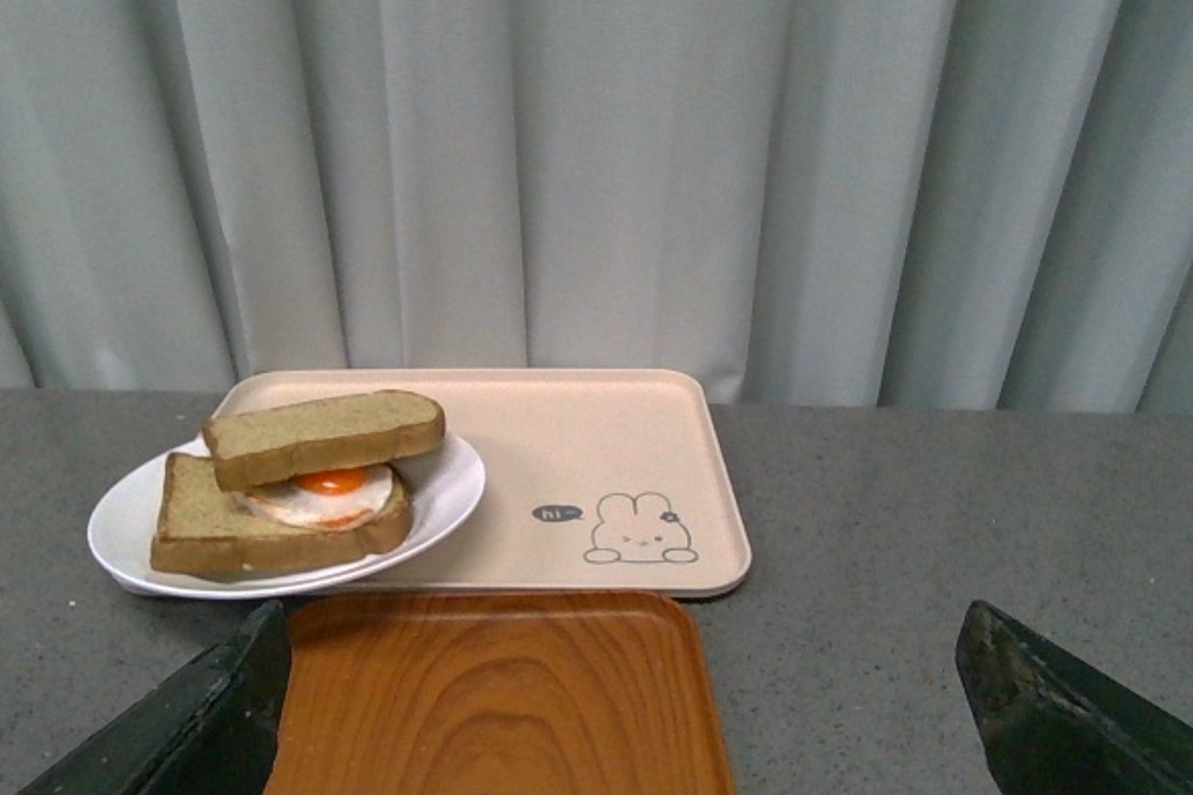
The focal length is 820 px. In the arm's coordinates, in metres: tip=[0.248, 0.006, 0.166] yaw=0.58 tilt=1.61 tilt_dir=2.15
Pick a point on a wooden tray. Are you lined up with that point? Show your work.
Wooden tray: at (496, 755)
Spot straight below the gripper: below the picture
Offset right in the picture ≈ -0.036 m
Offset up in the picture ≈ 0.180 m
Picture right, in the arm's axes = (cos(yaw), sin(yaw)) = (cos(0.58), sin(0.58)) = (0.836, 0.548)
Picture up, in the arm's axes = (-sin(yaw), cos(yaw)) = (-0.548, 0.836)
Move = offset right · picture right + offset up · picture up = -0.036 · (0.836, 0.548) + 0.180 · (-0.548, 0.836) = (-0.129, 0.131) m
Target = tip + move = (0.248, 0.006) + (-0.129, 0.131) = (0.119, 0.137) m
Length of the move = √((-0.129)² + 0.131²) = 0.184 m
Lined up (within 0.02 m)? 0.184 ≥ 0.02, so no
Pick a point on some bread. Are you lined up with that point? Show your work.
Bread: at (361, 429)
Spot straight below the gripper: below the picture
Offset right in the picture ≈ -0.117 m
Offset up in the picture ≈ 0.337 m
Picture right, in the arm's axes = (cos(yaw), sin(yaw)) = (cos(0.58), sin(0.58)) = (0.836, 0.548)
Picture up, in the arm's axes = (-sin(yaw), cos(yaw)) = (-0.548, 0.836)
Move = offset right · picture right + offset up · picture up = -0.117 · (0.836, 0.548) + 0.337 · (-0.548, 0.836) = (-0.282, 0.218) m
Target = tip + move = (0.248, 0.006) + (-0.282, 0.218) = (-0.034, 0.224) m
Length of the move = √((-0.282)² + 0.218²) = 0.356 m
Lined up (within 0.02 m)? 0.356 ≥ 0.02, so no
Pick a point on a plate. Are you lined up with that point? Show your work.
Plate: at (447, 480)
Spot straight below the gripper: below the picture
Offset right in the picture ≈ -0.077 m
Offset up in the picture ≈ 0.375 m
Picture right, in the arm's axes = (cos(yaw), sin(yaw)) = (cos(0.58), sin(0.58)) = (0.836, 0.548)
Picture up, in the arm's axes = (-sin(yaw), cos(yaw)) = (-0.548, 0.836)
Move = offset right · picture right + offset up · picture up = -0.077 · (0.836, 0.548) + 0.375 · (-0.548, 0.836) = (-0.270, 0.271) m
Target = tip + move = (0.248, 0.006) + (-0.270, 0.271) = (-0.022, 0.277) m
Length of the move = √((-0.270)² + 0.271²) = 0.383 m
Lined up (within 0.02 m)? 0.383 ≥ 0.02, so no
